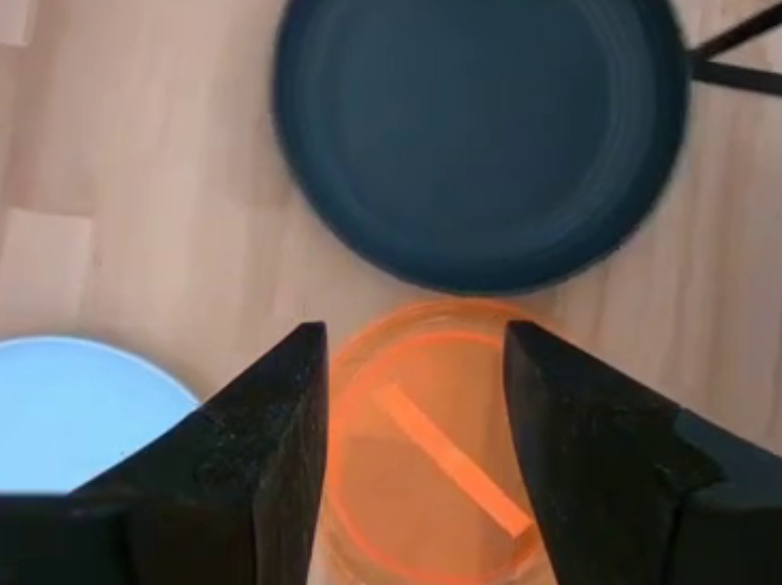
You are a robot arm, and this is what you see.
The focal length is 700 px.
**Question:** If the end effector should aim straight at the black plate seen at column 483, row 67, what in-plane move is needed?
Options: 51 mm right, 10 mm up | 51 mm left, 10 mm up
**Answer:** 51 mm right, 10 mm up

**Question:** Still short of the black plate after the jaws advance 200 mm straight ahead?
Options: No | Yes
**Answer:** Yes

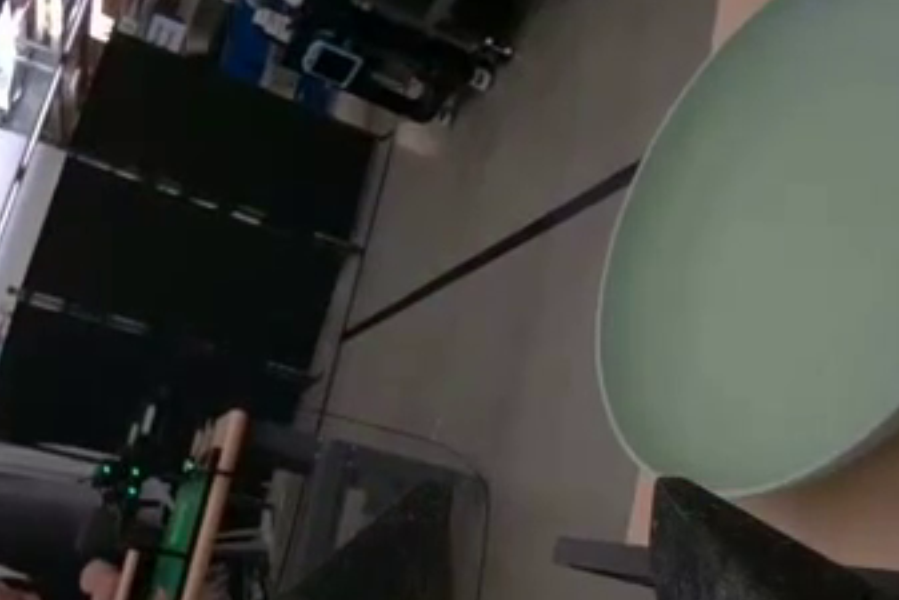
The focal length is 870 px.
**Question:** If the end effector should aim straight at the green plate seen at column 825, row 222, what in-plane move is needed?
Options: 107 mm left, 2 mm up | 107 mm right, 2 mm up
**Answer:** 107 mm right, 2 mm up

**Question:** Still short of the green plate seen at column 825, row 222 after the jaws advance 100 mm straight ahead?
Options: No | Yes
**Answer:** Yes

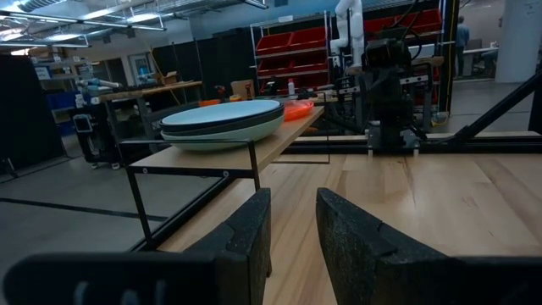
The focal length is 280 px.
**Question:** Still short of the black plate seen at column 269, row 115 after the jaws advance 150 mm straight ahead?
Options: No | Yes
**Answer:** Yes

